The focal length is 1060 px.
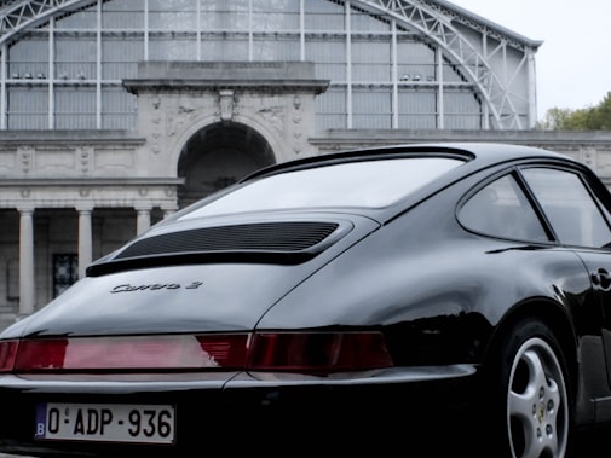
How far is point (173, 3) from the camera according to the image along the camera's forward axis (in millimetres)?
60760

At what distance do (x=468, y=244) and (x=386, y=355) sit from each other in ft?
2.74

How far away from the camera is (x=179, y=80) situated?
152ft

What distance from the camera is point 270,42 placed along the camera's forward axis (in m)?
60.0

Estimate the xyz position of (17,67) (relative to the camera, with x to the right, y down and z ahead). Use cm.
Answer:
(-1592, -900, 6072)

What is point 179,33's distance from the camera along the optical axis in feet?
198

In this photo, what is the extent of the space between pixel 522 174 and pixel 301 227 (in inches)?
51.8

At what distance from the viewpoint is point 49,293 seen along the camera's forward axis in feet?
169

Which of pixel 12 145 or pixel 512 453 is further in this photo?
pixel 12 145

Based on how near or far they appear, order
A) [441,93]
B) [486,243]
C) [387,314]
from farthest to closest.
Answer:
[441,93], [486,243], [387,314]

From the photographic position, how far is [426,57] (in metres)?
60.7

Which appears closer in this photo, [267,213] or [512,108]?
[267,213]

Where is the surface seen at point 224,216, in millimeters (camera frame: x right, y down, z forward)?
(-352, -52, 4685)

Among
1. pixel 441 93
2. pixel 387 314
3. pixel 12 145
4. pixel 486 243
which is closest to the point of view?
pixel 387 314

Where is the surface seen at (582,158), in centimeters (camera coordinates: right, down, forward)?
(1267, -323, 4752)

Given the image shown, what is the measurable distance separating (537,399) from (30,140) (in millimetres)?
45321

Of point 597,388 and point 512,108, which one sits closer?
point 597,388

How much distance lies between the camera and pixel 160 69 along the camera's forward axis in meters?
46.7

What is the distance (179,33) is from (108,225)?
14.0m

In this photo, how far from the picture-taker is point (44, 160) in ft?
156

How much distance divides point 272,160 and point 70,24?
1982 centimetres

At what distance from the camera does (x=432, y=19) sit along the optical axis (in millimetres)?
61060

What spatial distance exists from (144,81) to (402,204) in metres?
43.3
